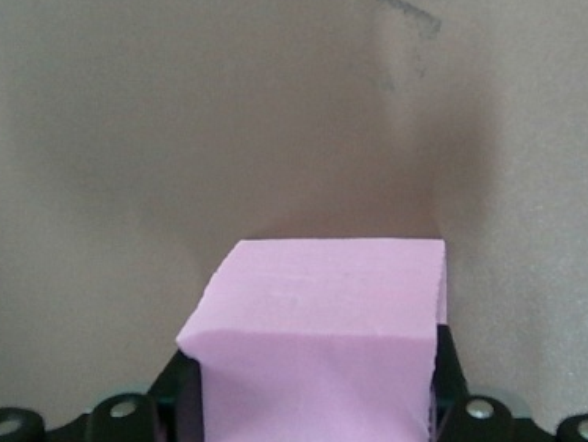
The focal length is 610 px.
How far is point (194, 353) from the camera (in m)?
0.13
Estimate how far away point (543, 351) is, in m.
0.18
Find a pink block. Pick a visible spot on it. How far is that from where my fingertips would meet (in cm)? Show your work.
Where the fingertips would meet: at (320, 377), depth ≈ 16.4 cm
Pink block: at (310, 335), depth ≈ 12.3 cm
Ahead = object depth − fingertip depth = 12.3 − 16.4 = -4.1 cm
Right of the fingertips ≈ 0.1 cm
Down from the fingertips ≈ -2.4 cm
Total distance = √(ahead² + right² + down²) = √((-4.1)² + 0.1² + (-2.4)²) = 4.8 cm
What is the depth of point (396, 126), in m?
0.18
